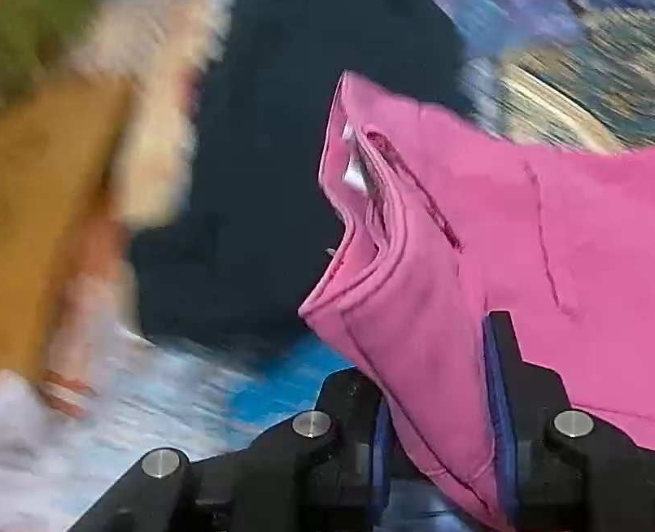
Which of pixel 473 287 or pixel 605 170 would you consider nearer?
pixel 473 287

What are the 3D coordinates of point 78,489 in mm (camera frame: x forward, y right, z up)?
(301, -186, -161)

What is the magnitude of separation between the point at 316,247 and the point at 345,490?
0.22 metres

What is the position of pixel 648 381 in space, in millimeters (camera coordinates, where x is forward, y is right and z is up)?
(146, 109, -44)

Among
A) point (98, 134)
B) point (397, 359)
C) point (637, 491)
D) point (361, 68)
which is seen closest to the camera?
point (637, 491)

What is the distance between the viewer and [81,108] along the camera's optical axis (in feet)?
2.09

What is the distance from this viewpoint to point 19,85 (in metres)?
1.16

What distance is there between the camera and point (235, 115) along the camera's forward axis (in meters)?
0.36

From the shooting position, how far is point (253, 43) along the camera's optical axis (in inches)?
14.84

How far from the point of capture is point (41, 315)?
0.45 meters

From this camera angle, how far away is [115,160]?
59.0cm

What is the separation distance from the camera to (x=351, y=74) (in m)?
0.35

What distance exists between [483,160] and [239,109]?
240 mm

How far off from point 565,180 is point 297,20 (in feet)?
0.95

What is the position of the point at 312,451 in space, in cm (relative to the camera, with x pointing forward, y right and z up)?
(7.7, -0.3, -3.0)

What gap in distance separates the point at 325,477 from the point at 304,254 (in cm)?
22.3

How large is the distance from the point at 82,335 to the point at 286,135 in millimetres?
294

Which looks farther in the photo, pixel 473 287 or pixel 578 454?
pixel 473 287

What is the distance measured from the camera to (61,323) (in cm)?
47.4

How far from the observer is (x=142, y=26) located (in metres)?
0.80

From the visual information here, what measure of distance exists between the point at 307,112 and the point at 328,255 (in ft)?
0.39

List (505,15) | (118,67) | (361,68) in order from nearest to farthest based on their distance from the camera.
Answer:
(361,68)
(505,15)
(118,67)
